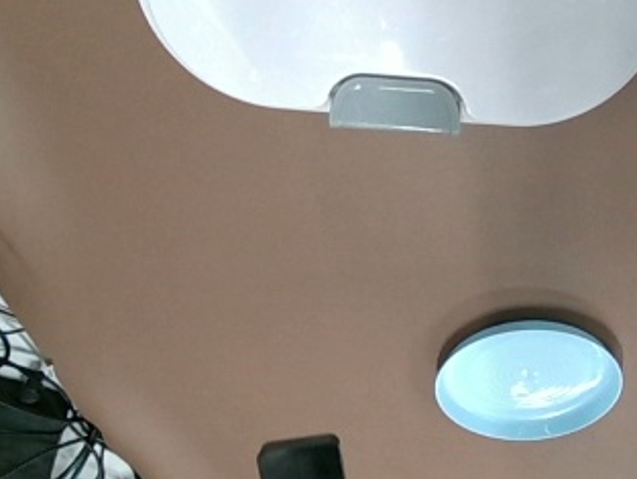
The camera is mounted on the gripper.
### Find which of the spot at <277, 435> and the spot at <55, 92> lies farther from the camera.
The spot at <277, 435>

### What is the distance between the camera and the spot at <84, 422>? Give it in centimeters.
91.2 centimetres

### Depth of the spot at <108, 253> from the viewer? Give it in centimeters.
70.8 centimetres

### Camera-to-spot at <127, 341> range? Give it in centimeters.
79.1 centimetres

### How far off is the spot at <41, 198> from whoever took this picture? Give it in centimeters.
67.3 centimetres

